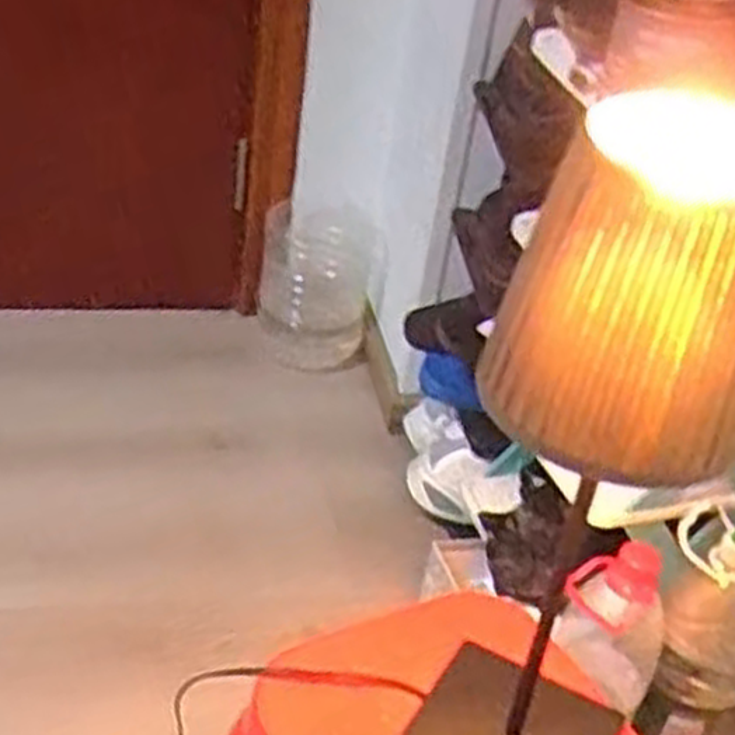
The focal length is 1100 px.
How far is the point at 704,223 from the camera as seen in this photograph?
1.619ft

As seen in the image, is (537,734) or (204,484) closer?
(537,734)

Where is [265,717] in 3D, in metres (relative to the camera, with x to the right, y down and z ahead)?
(-0.072, 0.247, 0.764)

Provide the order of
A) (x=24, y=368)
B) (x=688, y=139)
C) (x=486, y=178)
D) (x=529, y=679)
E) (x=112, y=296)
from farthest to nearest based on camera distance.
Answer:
(x=112, y=296) → (x=24, y=368) → (x=486, y=178) → (x=529, y=679) → (x=688, y=139)

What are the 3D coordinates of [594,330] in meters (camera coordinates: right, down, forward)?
(0.105, -0.017, 0.521)

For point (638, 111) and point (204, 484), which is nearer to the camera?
point (638, 111)

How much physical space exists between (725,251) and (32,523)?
3.048ft

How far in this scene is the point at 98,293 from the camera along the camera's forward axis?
5.090 feet

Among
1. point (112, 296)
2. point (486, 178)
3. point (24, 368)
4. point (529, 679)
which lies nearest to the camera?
point (529, 679)

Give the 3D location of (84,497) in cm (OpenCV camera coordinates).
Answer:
(-33.0, 15.1, 126.5)

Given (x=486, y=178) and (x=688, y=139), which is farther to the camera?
(x=486, y=178)

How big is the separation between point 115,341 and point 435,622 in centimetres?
79.0

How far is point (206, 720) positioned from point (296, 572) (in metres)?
0.229

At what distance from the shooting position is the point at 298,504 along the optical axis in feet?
4.265

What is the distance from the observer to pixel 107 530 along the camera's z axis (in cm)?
122.3

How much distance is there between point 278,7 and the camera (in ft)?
4.300

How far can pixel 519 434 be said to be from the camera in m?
0.569

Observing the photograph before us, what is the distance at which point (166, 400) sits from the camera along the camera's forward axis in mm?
1429

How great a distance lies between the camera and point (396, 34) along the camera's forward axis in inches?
56.68

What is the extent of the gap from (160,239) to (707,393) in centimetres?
110.9

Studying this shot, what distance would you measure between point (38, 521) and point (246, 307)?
497 mm

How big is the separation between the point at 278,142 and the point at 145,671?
0.722 meters

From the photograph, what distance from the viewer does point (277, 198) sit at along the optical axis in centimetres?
149.8
